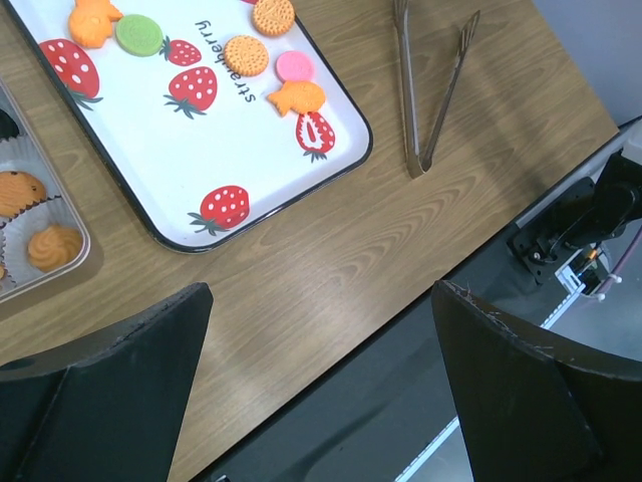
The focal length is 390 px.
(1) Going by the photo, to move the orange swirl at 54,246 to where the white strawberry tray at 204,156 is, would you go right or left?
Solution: right
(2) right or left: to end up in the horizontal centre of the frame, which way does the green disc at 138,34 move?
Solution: right
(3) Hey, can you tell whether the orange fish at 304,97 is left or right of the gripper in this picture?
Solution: left
